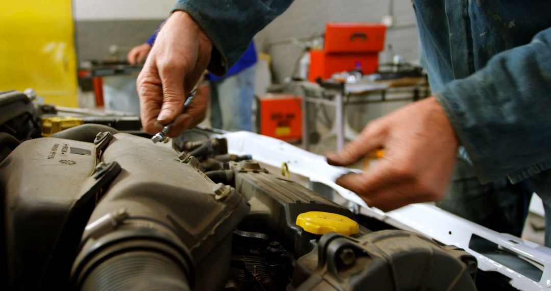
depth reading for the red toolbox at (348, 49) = 361 cm
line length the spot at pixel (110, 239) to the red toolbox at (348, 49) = 252 cm
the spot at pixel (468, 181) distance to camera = 192 cm
